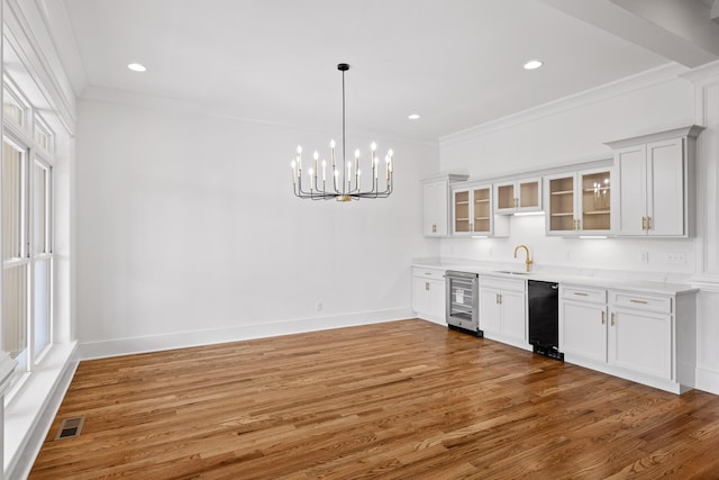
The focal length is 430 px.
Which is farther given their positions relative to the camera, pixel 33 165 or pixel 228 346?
pixel 228 346

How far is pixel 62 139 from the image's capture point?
14.3ft

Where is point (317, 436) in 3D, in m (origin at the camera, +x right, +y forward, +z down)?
(-0.29, 2.96, 1.35)

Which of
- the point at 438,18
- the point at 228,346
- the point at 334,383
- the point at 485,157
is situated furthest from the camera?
the point at 485,157

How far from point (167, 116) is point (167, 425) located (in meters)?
3.60

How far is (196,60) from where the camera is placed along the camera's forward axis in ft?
13.1

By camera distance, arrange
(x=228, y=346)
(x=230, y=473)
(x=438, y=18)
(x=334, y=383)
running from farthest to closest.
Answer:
(x=228, y=346), (x=334, y=383), (x=438, y=18), (x=230, y=473)

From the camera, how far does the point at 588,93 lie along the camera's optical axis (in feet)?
15.8

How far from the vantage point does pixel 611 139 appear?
4.70m

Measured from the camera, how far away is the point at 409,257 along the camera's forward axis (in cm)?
702

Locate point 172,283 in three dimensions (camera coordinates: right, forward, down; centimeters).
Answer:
(-226, 520, 53)

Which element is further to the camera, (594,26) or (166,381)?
(166,381)

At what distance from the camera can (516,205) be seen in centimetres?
557

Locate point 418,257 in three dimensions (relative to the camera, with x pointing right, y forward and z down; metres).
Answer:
(0.97, 7.09, 0.30)

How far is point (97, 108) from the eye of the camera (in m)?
4.81

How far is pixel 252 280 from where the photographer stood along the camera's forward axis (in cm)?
568

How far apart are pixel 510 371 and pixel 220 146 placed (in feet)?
14.1

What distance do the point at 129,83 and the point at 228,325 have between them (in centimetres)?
302

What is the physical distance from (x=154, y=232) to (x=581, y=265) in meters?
5.04

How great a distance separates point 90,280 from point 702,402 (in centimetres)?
599

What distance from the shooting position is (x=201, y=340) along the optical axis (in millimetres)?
5348

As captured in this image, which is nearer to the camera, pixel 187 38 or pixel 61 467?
pixel 61 467

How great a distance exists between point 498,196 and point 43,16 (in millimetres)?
5066
